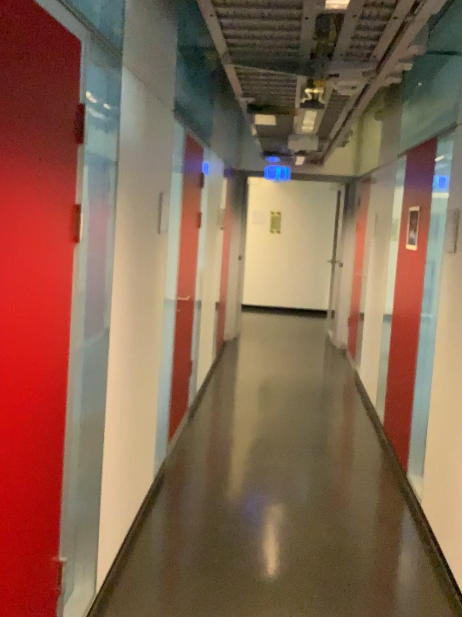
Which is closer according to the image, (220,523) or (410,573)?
(410,573)

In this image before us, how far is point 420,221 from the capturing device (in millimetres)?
4522

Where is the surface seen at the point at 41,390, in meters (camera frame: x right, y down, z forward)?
(-0.54, 0.23, 2.07)

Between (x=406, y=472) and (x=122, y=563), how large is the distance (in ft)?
6.52

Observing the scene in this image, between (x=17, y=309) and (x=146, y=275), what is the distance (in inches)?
68.4

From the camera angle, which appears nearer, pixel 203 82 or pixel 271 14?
pixel 271 14

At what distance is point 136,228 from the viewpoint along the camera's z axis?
3.25m

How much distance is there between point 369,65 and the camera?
317 cm

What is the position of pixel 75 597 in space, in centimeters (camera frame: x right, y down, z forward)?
(-60, 111, 285)

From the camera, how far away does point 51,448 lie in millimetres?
2235

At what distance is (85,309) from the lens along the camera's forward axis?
2756 millimetres

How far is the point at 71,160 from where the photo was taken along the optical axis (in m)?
2.13

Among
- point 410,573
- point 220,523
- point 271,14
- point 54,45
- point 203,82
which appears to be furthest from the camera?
point 203,82

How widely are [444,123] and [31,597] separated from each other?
10.1 ft

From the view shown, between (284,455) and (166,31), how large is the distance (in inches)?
112

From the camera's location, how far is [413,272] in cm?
469

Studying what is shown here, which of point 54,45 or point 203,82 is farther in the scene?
point 203,82

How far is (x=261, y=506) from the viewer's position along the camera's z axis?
4077 millimetres

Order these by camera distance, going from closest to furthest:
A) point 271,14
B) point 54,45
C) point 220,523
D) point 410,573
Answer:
1. point 54,45
2. point 271,14
3. point 410,573
4. point 220,523

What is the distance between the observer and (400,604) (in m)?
3.14

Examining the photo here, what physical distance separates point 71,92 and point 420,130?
2979 millimetres

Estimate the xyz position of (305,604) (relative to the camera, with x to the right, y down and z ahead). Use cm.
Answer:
(31, 124, 311)

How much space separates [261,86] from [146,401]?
1.86 metres
